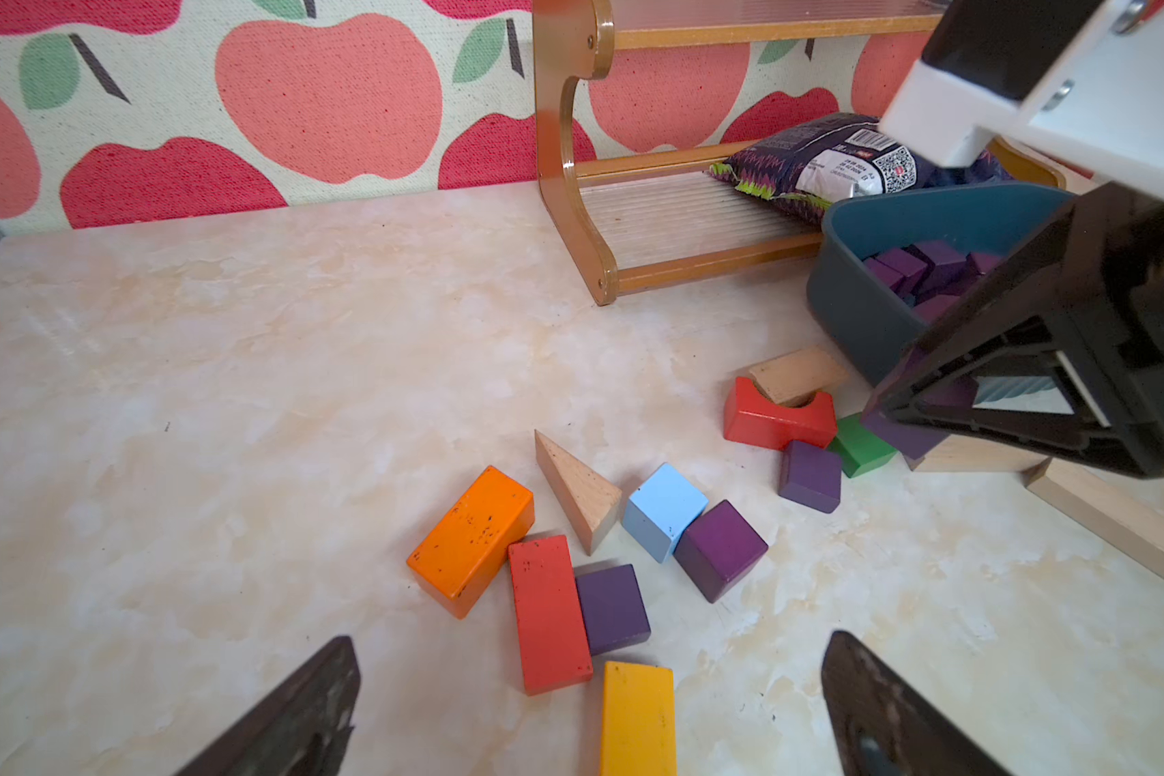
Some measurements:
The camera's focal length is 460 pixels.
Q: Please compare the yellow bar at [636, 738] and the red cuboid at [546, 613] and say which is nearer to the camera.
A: yellow bar
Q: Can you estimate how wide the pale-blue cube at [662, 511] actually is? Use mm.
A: 39
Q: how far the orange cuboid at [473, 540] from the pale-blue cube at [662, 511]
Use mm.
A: 92
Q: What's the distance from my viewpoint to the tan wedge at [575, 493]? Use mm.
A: 231
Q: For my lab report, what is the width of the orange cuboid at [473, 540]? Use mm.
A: 36
